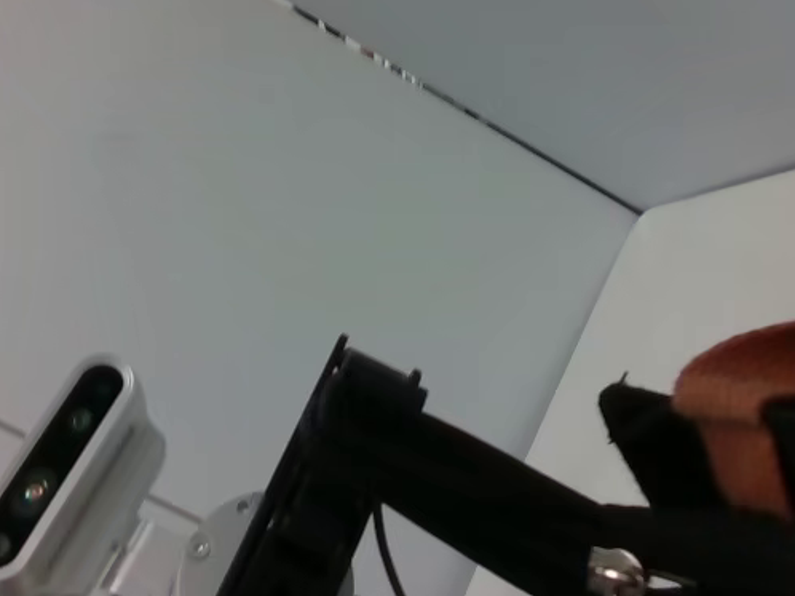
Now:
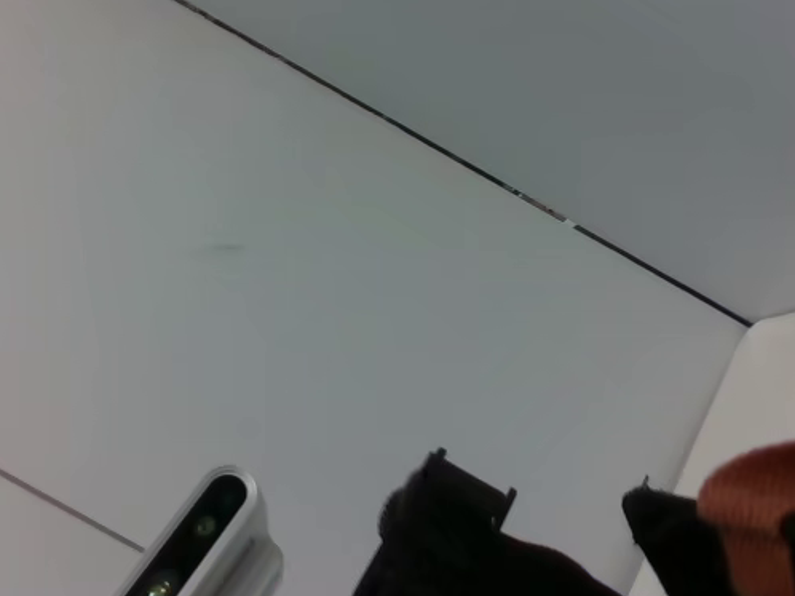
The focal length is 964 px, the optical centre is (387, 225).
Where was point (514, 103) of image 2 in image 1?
out of view
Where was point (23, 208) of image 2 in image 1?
out of view
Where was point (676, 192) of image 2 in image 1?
[572, 82]
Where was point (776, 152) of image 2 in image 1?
[668, 42]
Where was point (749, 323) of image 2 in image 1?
[640, 212]
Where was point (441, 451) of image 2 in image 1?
[342, 338]
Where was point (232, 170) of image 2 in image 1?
[122, 54]
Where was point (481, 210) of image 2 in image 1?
[382, 100]
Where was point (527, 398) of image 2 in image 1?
[426, 287]
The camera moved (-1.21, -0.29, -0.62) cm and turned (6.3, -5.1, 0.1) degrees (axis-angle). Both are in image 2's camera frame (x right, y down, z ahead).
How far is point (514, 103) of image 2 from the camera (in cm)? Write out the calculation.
Match in image 1: out of view, so can't triangulate
Estimated depth ≈ 70.1 cm
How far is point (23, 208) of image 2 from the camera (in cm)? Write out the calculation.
Match in image 1: out of view, so can't triangulate
Estimated depth ≈ 79.7 cm
